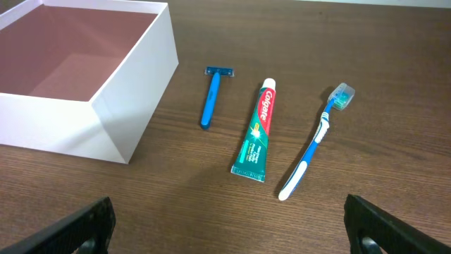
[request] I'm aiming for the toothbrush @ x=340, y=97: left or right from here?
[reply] right
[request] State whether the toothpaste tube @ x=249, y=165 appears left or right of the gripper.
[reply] right
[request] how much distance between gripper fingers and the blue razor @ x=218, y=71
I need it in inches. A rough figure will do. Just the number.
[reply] 11
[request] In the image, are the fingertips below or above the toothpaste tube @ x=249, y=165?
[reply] below
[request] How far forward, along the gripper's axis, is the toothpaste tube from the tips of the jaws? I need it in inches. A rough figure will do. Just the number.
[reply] 5
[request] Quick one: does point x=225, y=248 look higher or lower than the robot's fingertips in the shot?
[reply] lower
